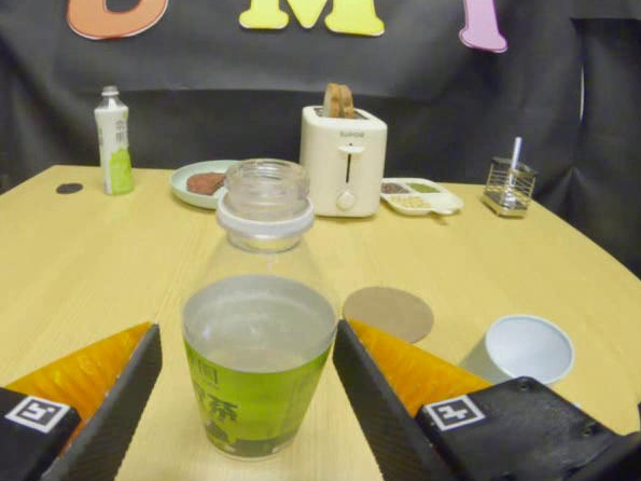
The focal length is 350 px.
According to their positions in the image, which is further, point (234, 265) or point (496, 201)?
point (496, 201)

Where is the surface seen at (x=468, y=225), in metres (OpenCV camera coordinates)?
(0.249, -0.019, 0.545)

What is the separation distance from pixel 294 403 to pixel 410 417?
0.068 metres

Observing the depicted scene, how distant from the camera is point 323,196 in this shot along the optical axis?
1.665ft

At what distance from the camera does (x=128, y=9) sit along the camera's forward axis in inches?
20.70

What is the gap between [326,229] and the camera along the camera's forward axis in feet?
1.621

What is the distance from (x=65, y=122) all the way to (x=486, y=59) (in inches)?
43.03

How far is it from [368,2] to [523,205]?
62.1cm

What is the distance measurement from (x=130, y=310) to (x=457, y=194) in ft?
2.122

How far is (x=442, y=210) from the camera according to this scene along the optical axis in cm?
56.5

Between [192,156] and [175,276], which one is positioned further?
[192,156]

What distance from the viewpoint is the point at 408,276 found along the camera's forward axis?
38.8cm

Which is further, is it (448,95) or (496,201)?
(448,95)

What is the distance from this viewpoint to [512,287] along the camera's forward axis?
1.220ft

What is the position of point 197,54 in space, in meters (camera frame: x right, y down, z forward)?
(-0.254, -0.462, 0.618)

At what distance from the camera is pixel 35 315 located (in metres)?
0.228

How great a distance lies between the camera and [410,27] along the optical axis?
2.189ft
